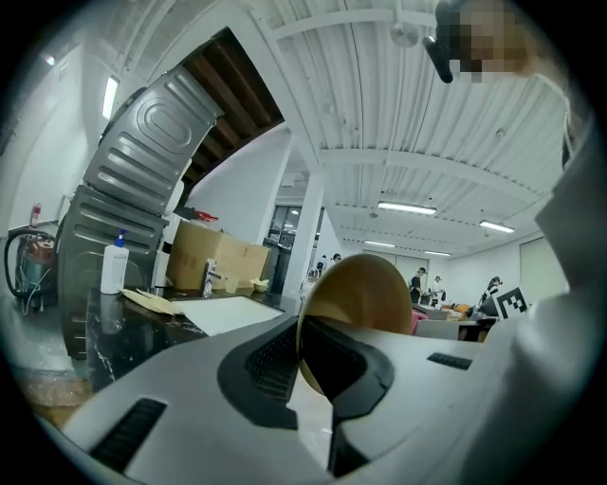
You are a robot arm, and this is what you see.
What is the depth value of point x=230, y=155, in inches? It's roughly 64.2 in from the lens.
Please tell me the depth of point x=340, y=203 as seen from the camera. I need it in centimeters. Roughly 347.2 cm from the viewpoint.
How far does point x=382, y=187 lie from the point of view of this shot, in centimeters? It's 247.7 cm away.
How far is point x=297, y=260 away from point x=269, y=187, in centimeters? That's roughly 107.1 cm.
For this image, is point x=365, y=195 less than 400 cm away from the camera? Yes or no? Yes.
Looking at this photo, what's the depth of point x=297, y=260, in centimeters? It's 202.1 cm away.
